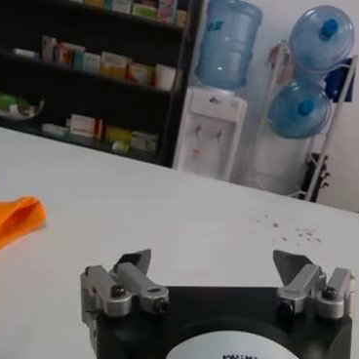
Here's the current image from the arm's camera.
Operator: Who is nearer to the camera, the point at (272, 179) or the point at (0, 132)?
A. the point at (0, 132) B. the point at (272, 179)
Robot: A.
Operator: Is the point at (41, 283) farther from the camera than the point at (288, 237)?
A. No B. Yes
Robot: A.
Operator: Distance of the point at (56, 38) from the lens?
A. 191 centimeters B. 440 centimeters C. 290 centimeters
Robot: A.
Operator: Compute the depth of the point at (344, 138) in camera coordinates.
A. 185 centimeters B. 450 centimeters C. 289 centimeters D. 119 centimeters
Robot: A.
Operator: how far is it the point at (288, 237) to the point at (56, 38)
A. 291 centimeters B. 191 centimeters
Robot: B.
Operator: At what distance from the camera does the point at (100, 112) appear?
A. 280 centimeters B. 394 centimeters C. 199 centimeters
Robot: C.
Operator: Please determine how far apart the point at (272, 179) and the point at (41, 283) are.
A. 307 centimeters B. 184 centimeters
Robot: B.
